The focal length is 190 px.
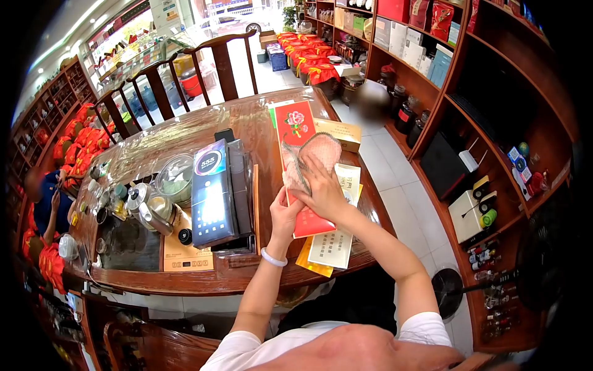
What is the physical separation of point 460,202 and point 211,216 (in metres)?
1.440

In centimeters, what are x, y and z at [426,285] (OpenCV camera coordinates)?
(24.4, 18.7, 25.3)

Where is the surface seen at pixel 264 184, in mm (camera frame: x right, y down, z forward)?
(-93, -1, 564)

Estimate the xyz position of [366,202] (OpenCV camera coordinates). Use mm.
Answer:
(208, 51, 526)

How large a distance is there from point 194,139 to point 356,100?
1560 millimetres

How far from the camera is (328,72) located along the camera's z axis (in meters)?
1.568

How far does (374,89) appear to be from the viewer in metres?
1.503

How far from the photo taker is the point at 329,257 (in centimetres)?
37.8

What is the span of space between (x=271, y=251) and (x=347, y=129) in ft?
1.515

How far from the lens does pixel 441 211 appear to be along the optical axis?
108.3cm

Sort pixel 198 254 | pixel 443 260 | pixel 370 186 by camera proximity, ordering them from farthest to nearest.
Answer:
pixel 443 260, pixel 370 186, pixel 198 254

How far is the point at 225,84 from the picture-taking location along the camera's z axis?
3.561ft

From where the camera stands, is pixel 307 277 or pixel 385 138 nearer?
pixel 307 277

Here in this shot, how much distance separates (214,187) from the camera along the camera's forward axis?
40.7cm

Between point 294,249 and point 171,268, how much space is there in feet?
1.285

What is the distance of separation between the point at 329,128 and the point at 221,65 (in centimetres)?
93.4

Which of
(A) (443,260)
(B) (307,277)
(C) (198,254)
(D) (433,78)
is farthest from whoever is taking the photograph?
(A) (443,260)

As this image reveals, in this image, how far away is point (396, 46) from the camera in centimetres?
105.4

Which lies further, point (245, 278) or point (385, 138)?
point (385, 138)

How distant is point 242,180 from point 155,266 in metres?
0.418

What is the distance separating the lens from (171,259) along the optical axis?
467mm

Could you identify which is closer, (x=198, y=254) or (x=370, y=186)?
(x=198, y=254)

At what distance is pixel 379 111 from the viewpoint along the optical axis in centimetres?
156.4
